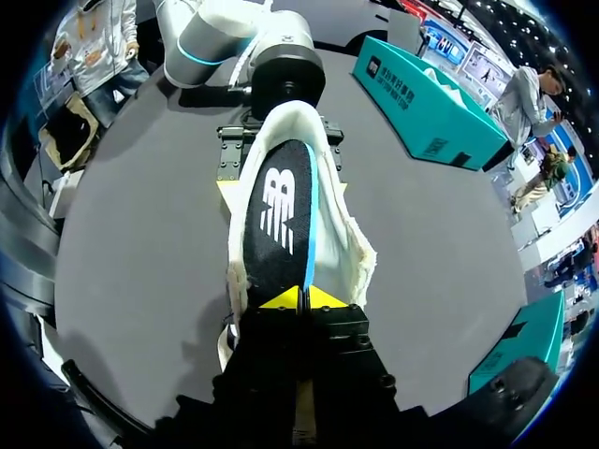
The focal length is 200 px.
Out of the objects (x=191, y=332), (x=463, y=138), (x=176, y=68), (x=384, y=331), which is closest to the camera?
(x=191, y=332)

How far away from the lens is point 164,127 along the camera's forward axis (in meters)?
0.251

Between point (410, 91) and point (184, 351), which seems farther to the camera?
point (410, 91)

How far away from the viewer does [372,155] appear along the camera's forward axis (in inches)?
11.58

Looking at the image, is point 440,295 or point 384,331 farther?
point 440,295

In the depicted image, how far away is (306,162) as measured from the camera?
123 millimetres

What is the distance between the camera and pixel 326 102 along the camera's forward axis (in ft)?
1.153

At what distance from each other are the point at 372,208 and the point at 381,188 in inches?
1.60

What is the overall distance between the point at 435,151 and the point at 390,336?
1.059ft

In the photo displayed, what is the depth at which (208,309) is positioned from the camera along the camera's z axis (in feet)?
0.508

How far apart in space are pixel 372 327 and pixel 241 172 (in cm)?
20.3

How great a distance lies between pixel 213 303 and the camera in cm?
15.9

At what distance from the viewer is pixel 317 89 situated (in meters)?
0.155

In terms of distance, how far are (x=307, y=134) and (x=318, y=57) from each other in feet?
0.304

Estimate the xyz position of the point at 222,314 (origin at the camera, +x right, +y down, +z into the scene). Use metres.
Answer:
(-0.075, 0.092, 0.156)

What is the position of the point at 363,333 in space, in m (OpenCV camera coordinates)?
(0.026, 0.051, 0.072)

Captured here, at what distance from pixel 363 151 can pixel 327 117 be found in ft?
0.310

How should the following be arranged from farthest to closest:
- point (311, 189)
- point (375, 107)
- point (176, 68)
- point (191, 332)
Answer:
point (375, 107)
point (176, 68)
point (191, 332)
point (311, 189)

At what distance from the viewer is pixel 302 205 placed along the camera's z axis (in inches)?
4.63

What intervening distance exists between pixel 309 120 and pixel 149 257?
0.205 meters

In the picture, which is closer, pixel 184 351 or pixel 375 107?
pixel 184 351

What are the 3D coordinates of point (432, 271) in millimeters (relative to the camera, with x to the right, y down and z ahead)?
(172, 75, 217)

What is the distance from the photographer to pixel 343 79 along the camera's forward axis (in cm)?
44.2
